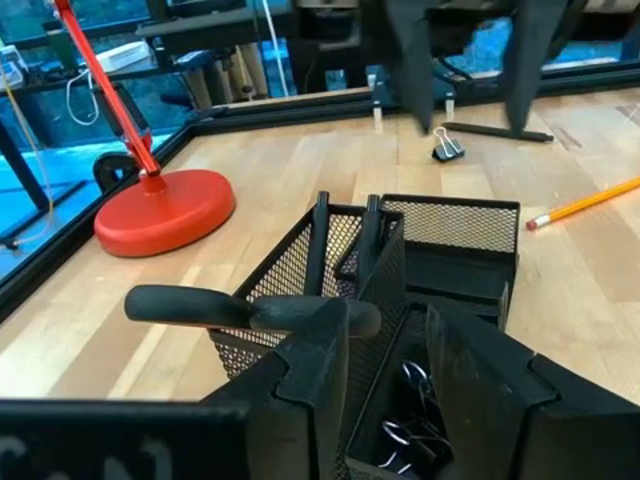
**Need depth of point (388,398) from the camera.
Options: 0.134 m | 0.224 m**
0.224 m

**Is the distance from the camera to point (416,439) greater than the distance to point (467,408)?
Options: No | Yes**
Yes

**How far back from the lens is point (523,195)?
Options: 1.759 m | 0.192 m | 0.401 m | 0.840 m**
0.401 m

